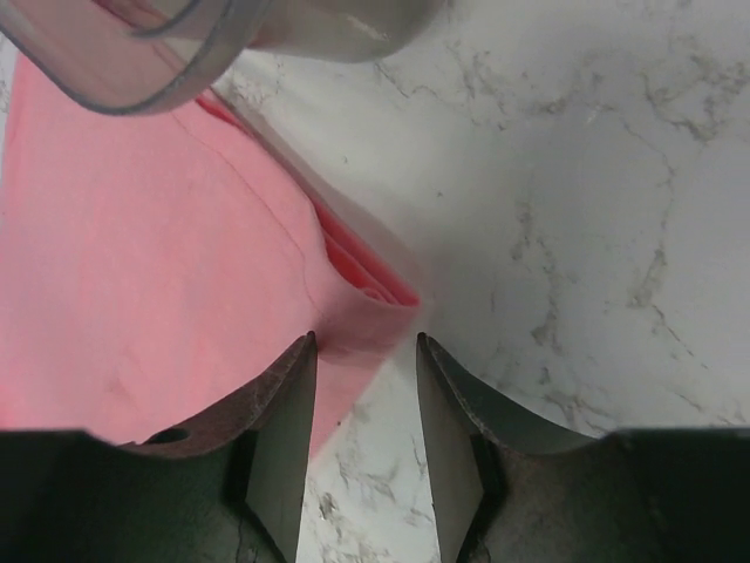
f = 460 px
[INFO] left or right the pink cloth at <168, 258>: left
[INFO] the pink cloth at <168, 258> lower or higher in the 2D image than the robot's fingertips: higher
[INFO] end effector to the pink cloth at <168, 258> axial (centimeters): 8.1
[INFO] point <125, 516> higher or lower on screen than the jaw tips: lower
